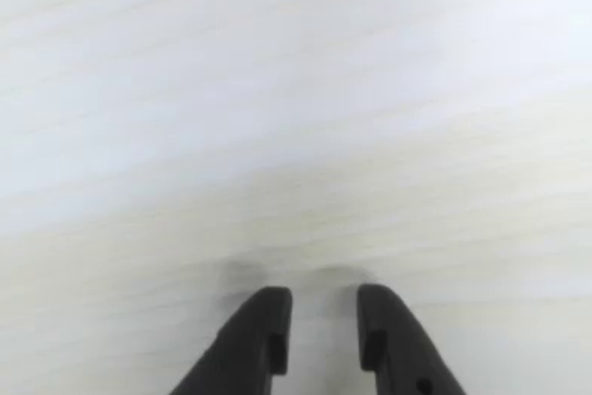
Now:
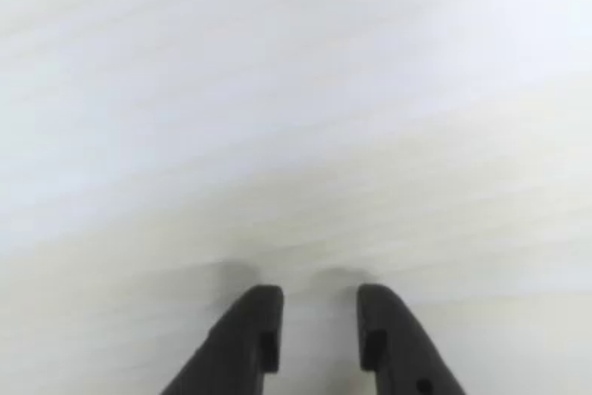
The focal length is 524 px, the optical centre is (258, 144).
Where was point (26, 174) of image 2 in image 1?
[41, 157]
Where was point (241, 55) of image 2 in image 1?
[268, 50]
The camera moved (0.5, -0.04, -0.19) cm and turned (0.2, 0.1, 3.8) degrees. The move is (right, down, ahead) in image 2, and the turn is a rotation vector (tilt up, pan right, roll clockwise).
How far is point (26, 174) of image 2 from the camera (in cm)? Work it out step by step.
In image 1: (41, 157)
Lens distortion: small
With the camera's turn undone = (41, 157) rotated by (-0.2, -0.1, -3.8) degrees = (41, 173)
Shift in x = 41 - 26 = 15 px
Pixels from centre = 41 - 258 = -217 px
Depth = (focal length · move right - pixels from centre · move ahead) / shift = (524 · 0.5 - (-217) · (-0.19)) / 15 = (262 - 41.23) / 15 = 220.77 / 15 = 14.7 cm
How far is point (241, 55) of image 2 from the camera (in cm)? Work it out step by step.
In image 1: (268, 50)
Lens distortion: small
With the camera's turn undone = (268, 50) rotated by (-0.2, -0.1, -3.8) degrees = (261, 51)
Shift in x = 261 - 241 = 20 px
Pixels from centre = 261 - 258 = 3 px
Depth = (focal length · move right - pixels from centre · move ahead) / shift = (524 · 0.5 - 3 · (-0.19)) / 20 = (262 - (-0.57)) / 20 = 262.57 / 20 = 13.1 cm
